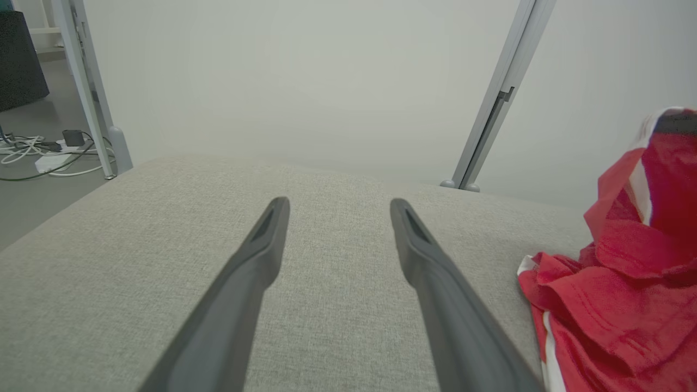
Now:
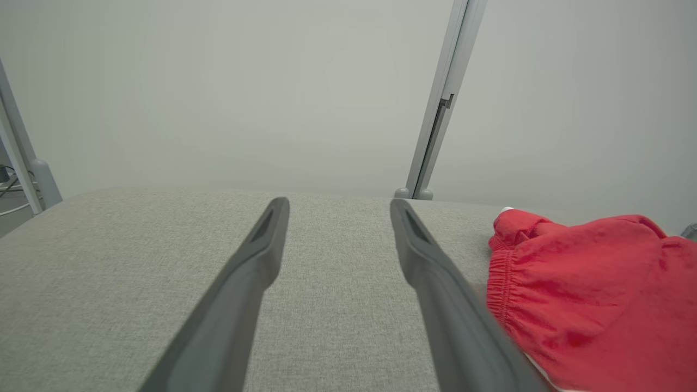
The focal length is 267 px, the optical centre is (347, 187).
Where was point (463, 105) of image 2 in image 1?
[522, 100]
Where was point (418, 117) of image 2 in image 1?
[474, 108]
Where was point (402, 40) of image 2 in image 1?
[466, 27]
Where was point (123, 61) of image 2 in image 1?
[197, 40]
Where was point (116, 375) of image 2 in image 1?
hidden
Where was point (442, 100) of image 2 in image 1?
[501, 93]
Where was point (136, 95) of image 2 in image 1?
[207, 73]
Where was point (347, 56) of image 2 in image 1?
[408, 42]
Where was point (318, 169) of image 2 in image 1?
[366, 154]
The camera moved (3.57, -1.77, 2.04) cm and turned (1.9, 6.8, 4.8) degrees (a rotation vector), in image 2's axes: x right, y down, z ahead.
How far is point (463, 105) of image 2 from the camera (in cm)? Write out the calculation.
Same point in image 1: (522, 100)
Lens distortion: small
With the camera's turn undone = (522, 100) rotated by (-1.9, -6.8, -4.8) degrees = (472, 103)
Parallax in x = 472 − 463 = 9 px, too small to triangulate
Depth ≈ 64.6 cm
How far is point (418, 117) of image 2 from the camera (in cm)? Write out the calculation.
Same point in image 1: (474, 108)
Lens distortion: small
With the camera's turn undone = (474, 108) rotated by (-1.9, -6.8, -4.8) degrees = (430, 112)
Parallax in x = 430 − 418 = 12 px
Pixels from centre = 430 − 347 = 83 px
Depth = (focal length × move right − pixels from centre × move ahead) ÷ parallax = (267 × 3.57 − 83 × 2.04) ÷ 12 = (953.19 − 169.32) ÷ 12 = 783.87 ÷ 12 = 65.3 cm
